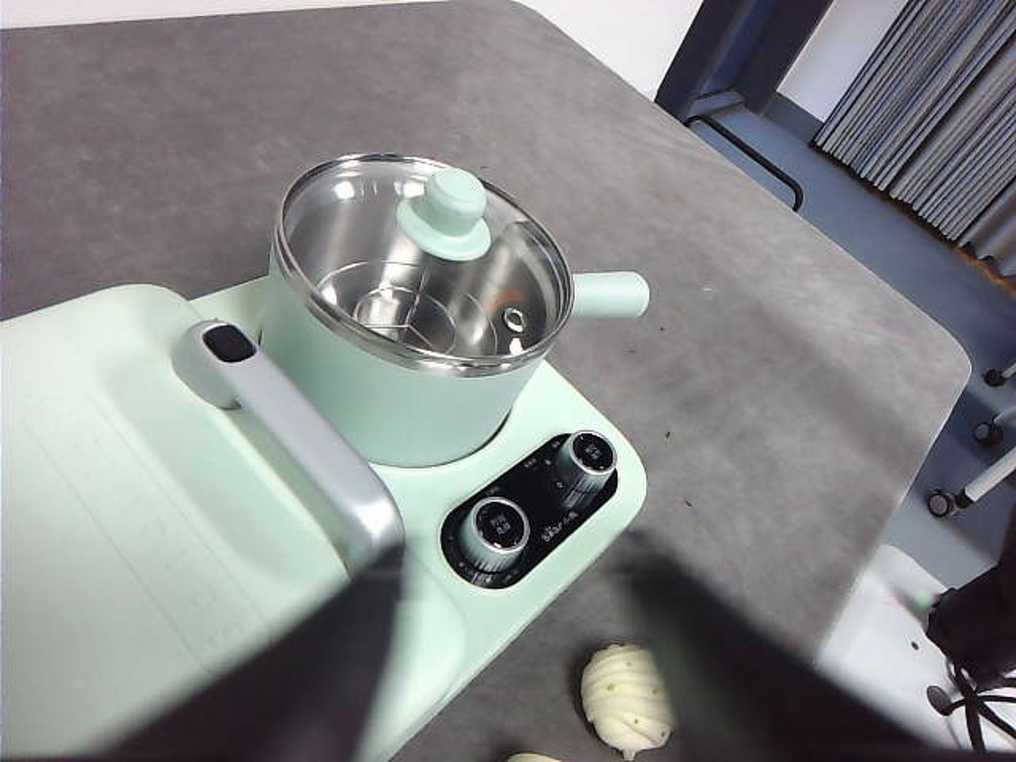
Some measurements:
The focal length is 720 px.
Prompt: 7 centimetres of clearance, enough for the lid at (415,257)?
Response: No.

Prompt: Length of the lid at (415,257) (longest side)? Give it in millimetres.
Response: 153 millimetres.

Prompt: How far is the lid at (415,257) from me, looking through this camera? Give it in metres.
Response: 0.38 metres.

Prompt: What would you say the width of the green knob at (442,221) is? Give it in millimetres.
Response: 43 millimetres.

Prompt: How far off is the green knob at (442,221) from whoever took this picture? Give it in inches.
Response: 14 inches.

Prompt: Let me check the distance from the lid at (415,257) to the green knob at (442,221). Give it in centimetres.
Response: 4 centimetres.

